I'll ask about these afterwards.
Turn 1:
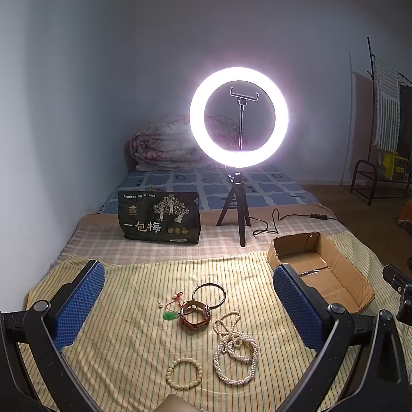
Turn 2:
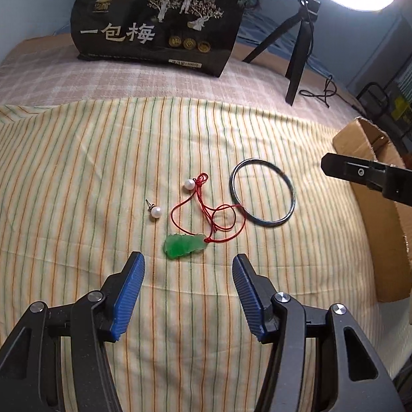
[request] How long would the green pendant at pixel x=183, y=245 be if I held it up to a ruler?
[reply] I'd guess 3.2 cm.
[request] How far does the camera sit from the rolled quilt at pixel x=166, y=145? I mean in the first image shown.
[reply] That's 123.3 cm.
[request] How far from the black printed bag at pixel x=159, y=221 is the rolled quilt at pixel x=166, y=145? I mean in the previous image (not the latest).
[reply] It's about 78.5 cm.
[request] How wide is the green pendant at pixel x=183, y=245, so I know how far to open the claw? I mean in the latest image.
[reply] Probably around 1.6 cm.
